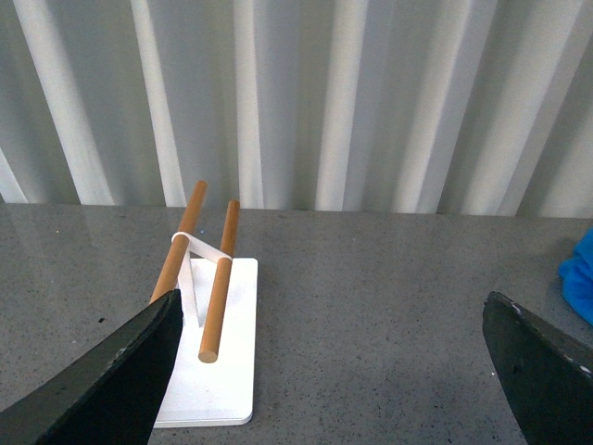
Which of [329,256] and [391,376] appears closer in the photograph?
[391,376]

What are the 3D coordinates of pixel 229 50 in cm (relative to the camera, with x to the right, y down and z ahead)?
(-10.2, -26.9, 55.8)

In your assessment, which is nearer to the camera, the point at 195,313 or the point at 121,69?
the point at 195,313

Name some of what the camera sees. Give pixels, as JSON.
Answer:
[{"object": "stand", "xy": [209, 362]}]

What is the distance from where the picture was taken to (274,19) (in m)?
0.51

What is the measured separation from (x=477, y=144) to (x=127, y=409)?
732mm

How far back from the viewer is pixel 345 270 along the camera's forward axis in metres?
0.56

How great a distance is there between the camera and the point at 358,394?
38.0 cm

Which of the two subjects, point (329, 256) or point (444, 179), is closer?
point (329, 256)

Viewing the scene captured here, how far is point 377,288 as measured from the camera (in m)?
0.52

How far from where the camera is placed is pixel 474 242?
0.64 m

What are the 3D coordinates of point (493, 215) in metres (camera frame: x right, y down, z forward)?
(0.390, -0.025, 0.728)

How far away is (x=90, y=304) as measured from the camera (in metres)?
0.47

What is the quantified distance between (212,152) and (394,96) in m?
0.33

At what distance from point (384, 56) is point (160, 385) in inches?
23.00

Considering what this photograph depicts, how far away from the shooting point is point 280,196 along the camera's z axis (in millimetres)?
699

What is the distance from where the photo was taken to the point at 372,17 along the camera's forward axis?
1.692 ft

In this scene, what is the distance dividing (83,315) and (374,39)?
1.787 ft
